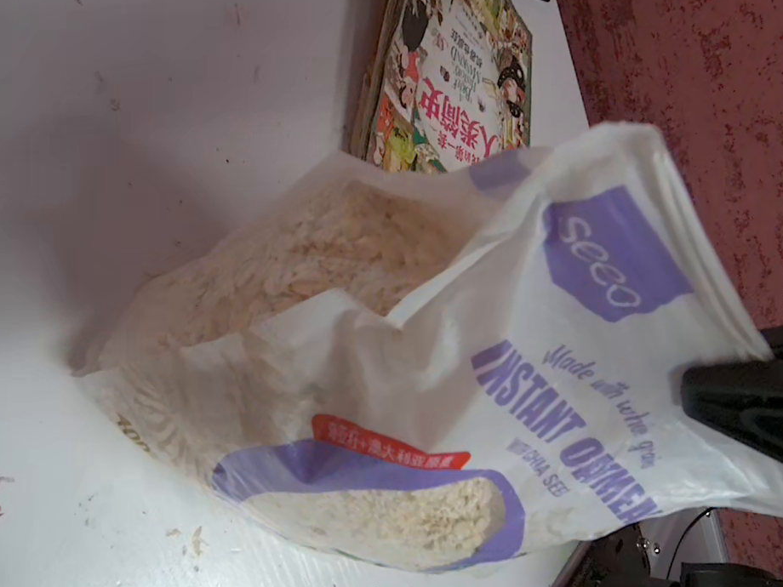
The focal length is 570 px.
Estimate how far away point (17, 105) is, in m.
0.212
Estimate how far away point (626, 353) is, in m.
0.123
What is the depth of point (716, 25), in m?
0.544
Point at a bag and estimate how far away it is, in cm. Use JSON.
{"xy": [521, 260], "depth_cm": 11.4}
